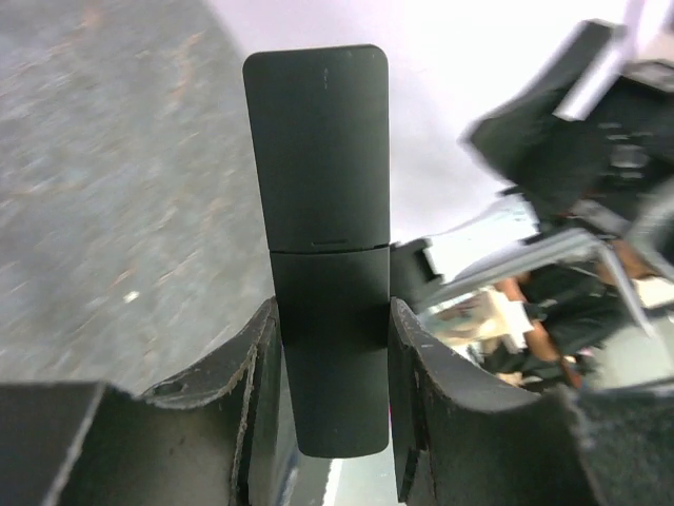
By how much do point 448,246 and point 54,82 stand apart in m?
0.424

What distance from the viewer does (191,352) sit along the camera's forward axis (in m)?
0.348

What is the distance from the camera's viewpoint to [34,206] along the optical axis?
28.8cm

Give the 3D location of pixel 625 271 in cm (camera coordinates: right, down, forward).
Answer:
(63.3, 3.9, 92.0)

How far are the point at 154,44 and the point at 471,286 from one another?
2.209 ft

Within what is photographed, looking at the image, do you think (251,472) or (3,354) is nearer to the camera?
(251,472)

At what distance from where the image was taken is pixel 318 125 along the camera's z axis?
4.42 inches

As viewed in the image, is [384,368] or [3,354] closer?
[384,368]

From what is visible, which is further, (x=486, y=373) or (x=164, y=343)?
(x=164, y=343)

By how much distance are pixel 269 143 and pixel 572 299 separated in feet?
5.180

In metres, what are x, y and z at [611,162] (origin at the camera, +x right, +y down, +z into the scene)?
(0.154, -0.053, 0.236)

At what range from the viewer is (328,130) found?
113 mm

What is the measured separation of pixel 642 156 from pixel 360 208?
0.197 m

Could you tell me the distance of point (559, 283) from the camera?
57.20 inches

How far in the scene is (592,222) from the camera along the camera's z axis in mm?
238

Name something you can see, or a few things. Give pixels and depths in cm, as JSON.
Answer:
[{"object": "remote control", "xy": [321, 242], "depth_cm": 12.6}]

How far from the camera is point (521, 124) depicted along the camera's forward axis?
0.224m

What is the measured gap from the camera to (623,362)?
11.608 ft
